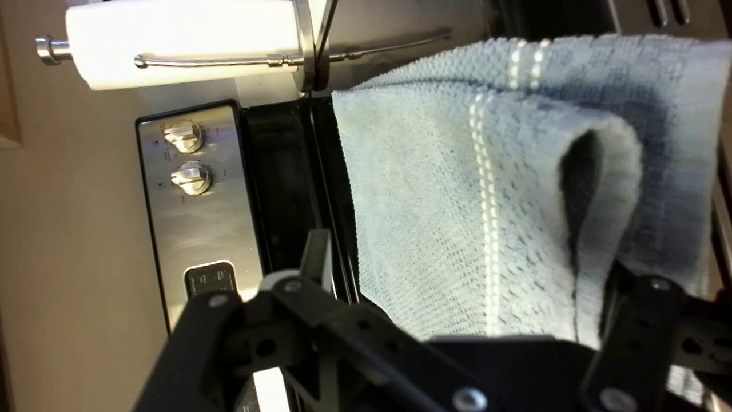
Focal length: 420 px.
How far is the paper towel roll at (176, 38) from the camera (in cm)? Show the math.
Real size ≈ 28.0 cm
Edges: (71, 48), (296, 27)
Size in pixels = √((296 - 71)² + (48 - 27)²) = 226 px
Depth = focal length · real size / size in pixels = 420 · 28.0 / 226 = 52.0 cm
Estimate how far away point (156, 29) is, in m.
0.532
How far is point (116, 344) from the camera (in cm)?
68.0
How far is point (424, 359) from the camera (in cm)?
7.8
